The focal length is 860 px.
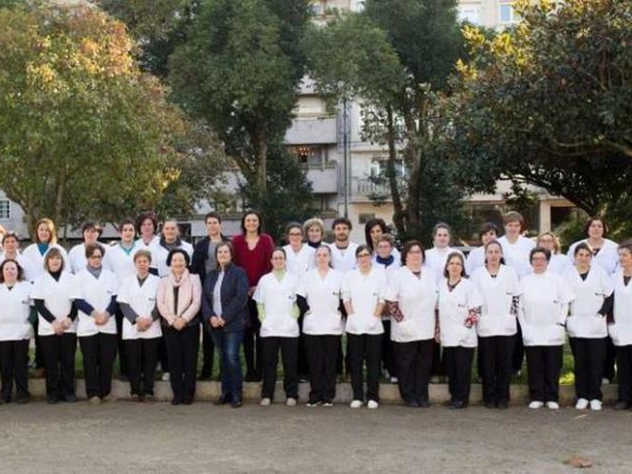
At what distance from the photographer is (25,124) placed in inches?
690

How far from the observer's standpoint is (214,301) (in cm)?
908

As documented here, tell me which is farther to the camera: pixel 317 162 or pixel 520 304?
pixel 317 162

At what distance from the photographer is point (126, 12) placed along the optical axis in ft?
93.6

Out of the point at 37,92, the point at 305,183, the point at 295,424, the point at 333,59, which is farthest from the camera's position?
the point at 305,183

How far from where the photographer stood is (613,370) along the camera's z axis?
31.5ft

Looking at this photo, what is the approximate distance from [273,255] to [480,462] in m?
3.27

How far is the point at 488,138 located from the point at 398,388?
6273 millimetres

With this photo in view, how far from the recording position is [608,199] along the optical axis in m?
17.5

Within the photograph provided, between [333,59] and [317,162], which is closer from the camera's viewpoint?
[333,59]

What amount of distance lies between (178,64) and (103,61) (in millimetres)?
8588

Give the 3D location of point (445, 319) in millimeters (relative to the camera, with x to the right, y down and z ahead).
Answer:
(1344, 854, 8944)

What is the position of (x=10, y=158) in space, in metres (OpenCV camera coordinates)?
(-6.48, -1.66, 17.89)

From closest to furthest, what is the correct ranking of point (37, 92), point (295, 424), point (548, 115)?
point (295, 424), point (548, 115), point (37, 92)

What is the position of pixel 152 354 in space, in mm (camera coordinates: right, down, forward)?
(-1788, 1290, 9318)

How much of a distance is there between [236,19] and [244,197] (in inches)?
299

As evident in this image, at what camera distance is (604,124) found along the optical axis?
498 inches

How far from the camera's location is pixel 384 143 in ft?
98.5

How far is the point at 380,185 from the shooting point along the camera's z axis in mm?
36515

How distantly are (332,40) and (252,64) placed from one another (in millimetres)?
2793

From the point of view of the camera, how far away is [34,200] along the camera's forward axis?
20.2 m

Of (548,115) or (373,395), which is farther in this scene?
(548,115)

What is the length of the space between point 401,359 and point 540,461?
2319 mm
